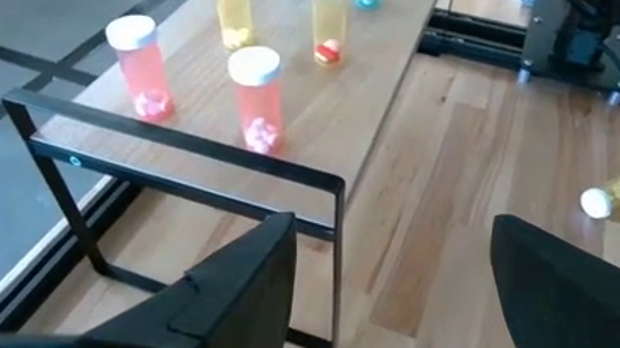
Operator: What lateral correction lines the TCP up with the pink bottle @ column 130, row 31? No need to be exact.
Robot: Laterally, the pink bottle @ column 130, row 31 lies away from the gripper tips by 5 inches to the left.
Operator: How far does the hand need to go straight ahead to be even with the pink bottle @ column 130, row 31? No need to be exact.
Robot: The pink bottle @ column 130, row 31 lies ahead of the gripper tips, along the gripper axis, by 7 inches.
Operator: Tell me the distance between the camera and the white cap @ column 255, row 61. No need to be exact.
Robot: The white cap @ column 255, row 61 appears at a camera distance of 10 inches.
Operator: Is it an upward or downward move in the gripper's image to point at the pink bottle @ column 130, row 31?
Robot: In the camera picture, the vertical way to aim at the pink bottle @ column 130, row 31 is up.
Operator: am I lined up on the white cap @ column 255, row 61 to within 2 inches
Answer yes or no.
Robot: No
